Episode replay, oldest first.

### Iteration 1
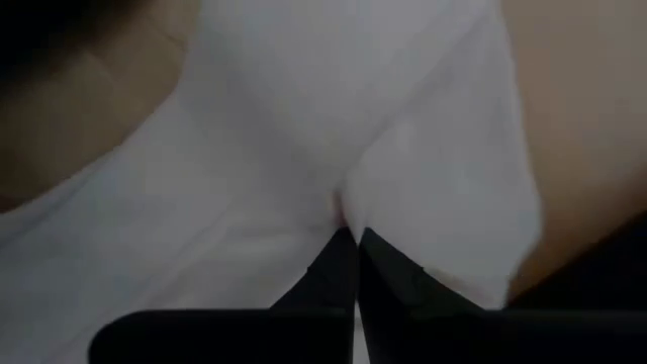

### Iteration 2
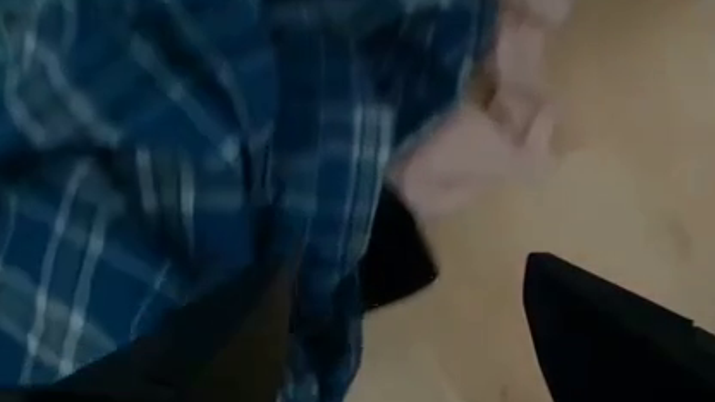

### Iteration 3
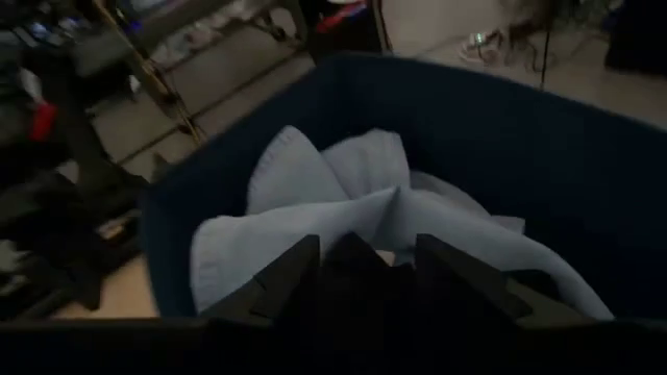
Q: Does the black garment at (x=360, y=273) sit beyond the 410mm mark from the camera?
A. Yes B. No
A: B
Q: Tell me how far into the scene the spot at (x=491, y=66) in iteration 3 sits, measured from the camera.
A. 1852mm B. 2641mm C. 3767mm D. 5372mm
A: A
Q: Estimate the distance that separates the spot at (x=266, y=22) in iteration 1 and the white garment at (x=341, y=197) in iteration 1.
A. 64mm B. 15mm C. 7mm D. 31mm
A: A
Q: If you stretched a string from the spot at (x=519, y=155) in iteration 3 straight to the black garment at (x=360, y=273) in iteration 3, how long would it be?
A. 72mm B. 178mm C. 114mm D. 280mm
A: B
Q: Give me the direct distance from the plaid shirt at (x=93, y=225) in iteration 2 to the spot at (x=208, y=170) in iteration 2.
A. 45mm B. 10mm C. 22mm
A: A
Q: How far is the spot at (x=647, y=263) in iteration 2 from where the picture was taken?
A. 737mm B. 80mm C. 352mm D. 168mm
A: C
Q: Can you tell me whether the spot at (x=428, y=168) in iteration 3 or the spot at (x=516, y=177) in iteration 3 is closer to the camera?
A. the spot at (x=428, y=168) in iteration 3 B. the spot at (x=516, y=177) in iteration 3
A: B
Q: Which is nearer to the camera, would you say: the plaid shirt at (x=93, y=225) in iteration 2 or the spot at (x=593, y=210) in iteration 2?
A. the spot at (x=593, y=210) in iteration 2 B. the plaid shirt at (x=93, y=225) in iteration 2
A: B
